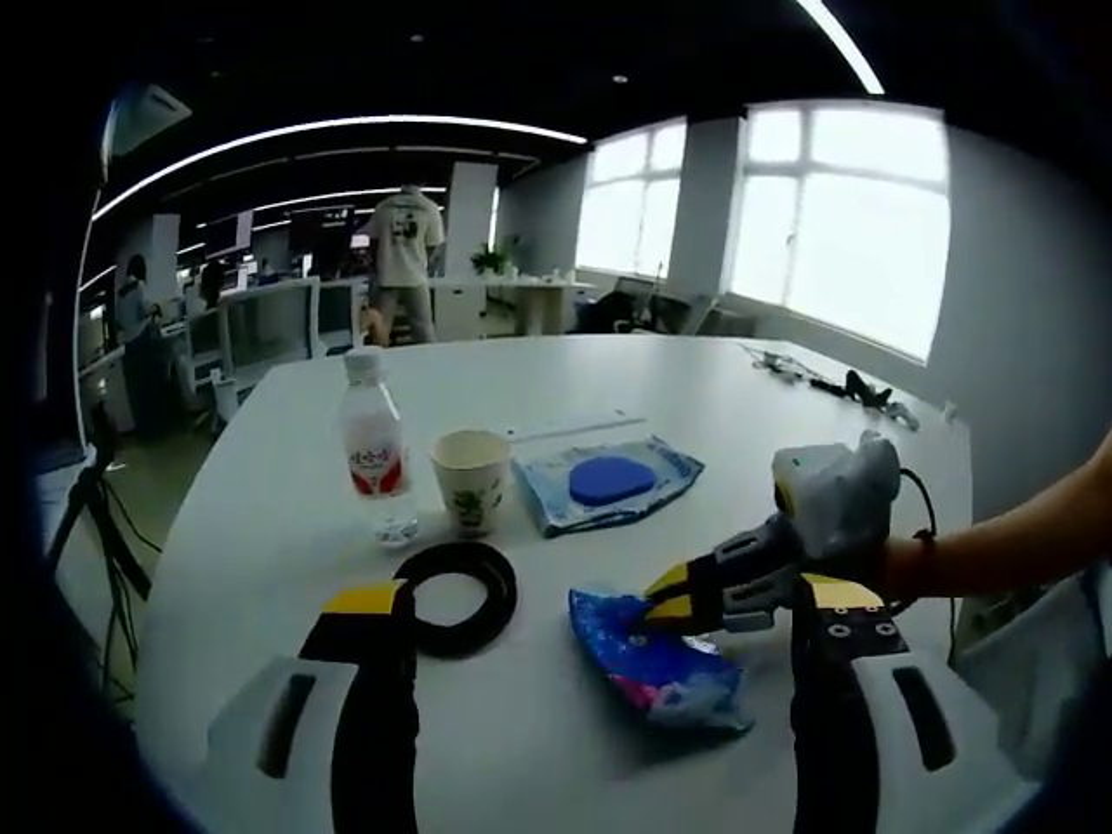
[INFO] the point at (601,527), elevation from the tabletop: 0.0 cm
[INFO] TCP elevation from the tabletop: 14.2 cm
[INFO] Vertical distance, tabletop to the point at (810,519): 13.6 cm
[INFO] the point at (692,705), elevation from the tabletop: 4.6 cm
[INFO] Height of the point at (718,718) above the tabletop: 3.7 cm
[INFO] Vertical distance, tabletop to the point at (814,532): 13.0 cm
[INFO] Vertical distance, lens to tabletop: 24.2 cm
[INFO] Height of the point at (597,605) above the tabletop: 2.4 cm
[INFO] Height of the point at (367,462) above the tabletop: 9.4 cm
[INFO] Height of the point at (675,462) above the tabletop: 1.6 cm
